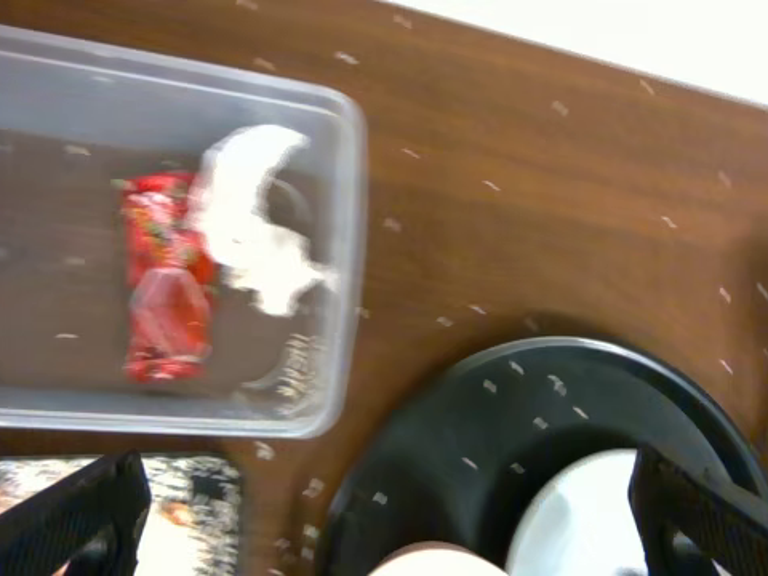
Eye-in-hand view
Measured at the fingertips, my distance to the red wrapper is 11 inches.
